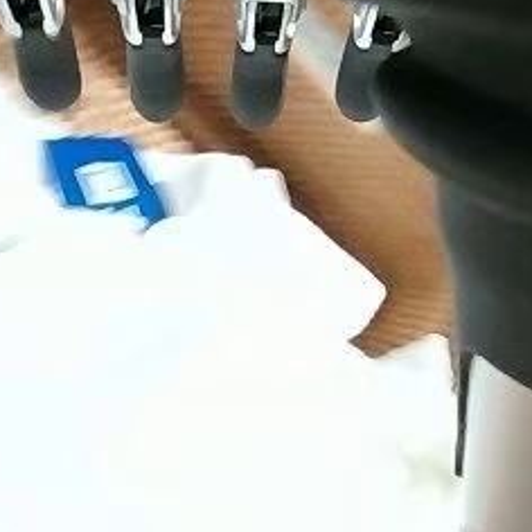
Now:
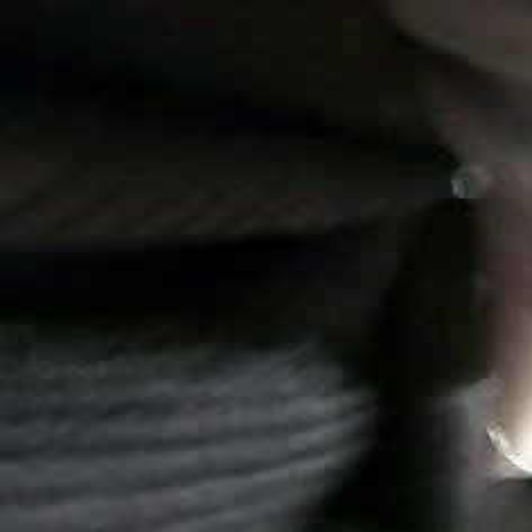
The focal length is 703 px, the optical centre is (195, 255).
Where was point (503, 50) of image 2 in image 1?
moved
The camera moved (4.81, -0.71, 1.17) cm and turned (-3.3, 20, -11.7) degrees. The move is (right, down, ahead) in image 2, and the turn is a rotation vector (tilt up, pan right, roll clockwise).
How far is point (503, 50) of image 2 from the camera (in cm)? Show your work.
In image 1: it moved, so can't triangulate
Depth ≈ 5.7 cm
